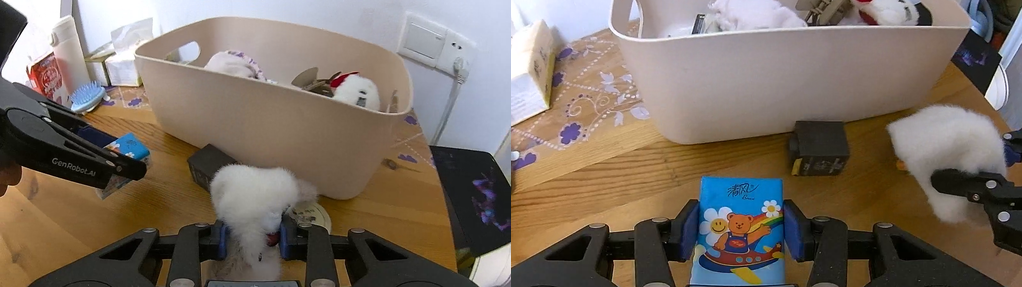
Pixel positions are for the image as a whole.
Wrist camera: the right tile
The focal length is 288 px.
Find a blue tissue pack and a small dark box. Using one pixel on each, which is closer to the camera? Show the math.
Blue tissue pack: pixel (740, 224), depth ≈ 13.0 cm
Small dark box: pixel (821, 149), depth ≈ 20.4 cm
Depths: 13.0 < 20.4
Closer to the camera: blue tissue pack
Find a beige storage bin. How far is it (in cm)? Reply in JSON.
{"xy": [781, 78], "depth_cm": 17.4}
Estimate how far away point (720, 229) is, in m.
0.13
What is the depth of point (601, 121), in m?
0.26
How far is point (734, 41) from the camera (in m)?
0.14
